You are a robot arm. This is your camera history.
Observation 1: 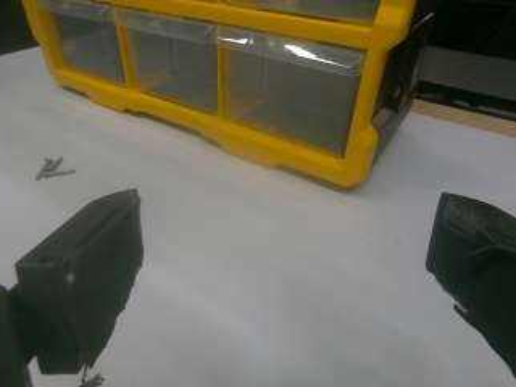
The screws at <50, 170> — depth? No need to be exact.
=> Its depth is about 29 cm.
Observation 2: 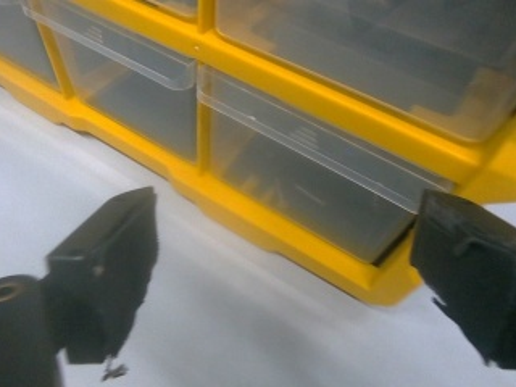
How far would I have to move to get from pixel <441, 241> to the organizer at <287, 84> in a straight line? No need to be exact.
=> That's roughly 8 cm.
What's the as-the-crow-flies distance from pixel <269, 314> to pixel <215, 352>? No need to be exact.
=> My estimate is 4 cm.
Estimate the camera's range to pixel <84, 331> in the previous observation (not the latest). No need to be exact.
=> The depth is 6 cm.
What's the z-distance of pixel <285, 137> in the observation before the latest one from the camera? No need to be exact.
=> 29 cm.
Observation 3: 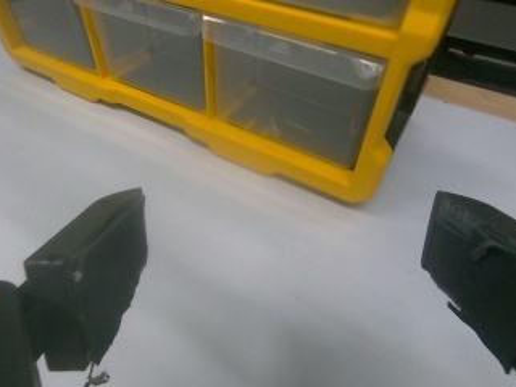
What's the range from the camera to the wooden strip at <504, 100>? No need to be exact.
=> Estimated at 39 cm.
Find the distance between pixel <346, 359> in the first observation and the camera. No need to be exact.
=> 18 cm from the camera.
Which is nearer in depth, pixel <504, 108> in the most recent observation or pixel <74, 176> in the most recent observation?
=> It looks like pixel <74, 176> in the most recent observation is nearer.
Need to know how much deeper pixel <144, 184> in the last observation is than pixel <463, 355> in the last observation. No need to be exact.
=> by 7 cm
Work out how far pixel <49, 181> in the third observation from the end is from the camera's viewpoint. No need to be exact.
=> Roughly 28 cm from the viewpoint.
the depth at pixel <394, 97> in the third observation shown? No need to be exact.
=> Estimated at 19 cm.
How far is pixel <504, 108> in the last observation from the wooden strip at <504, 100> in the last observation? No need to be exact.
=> Roughly 2 cm.
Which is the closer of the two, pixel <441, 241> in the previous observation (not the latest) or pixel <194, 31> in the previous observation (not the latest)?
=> Pixel <441, 241> in the previous observation (not the latest) sits closer.
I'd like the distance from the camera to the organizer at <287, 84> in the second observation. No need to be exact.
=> That's 14 cm.
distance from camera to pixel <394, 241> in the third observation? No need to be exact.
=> 24 cm or so.
